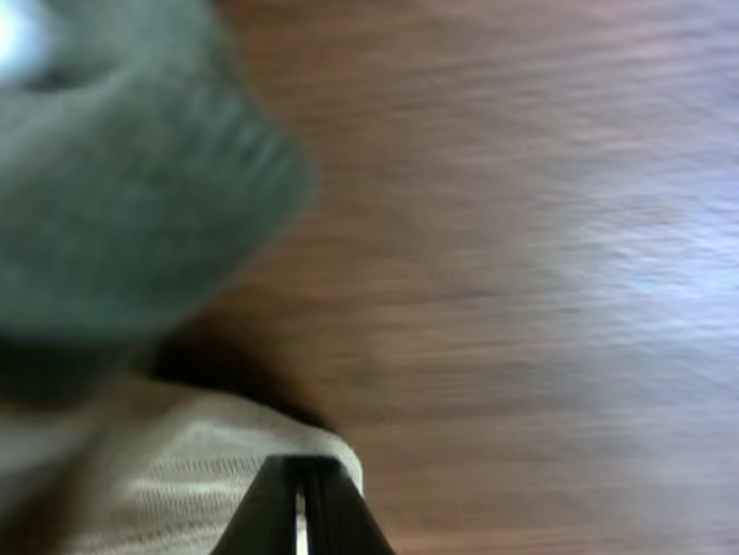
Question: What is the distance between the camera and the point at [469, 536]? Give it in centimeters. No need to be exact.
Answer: about 11 centimeters

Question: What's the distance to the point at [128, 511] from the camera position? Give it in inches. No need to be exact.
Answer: about 4 inches

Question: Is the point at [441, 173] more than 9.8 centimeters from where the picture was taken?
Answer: no

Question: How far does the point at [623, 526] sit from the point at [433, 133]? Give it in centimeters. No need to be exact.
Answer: about 9 centimeters

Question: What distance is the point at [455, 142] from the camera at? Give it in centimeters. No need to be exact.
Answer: about 6 centimeters

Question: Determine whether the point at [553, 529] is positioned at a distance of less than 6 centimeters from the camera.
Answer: no

